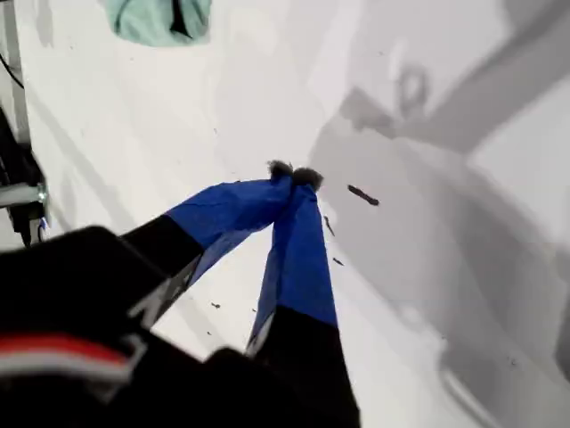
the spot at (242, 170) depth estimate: 225 millimetres
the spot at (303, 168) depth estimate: 193 millimetres
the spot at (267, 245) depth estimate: 225 millimetres
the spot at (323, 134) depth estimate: 181 millimetres
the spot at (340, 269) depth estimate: 194 millimetres
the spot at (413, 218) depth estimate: 159 millimetres
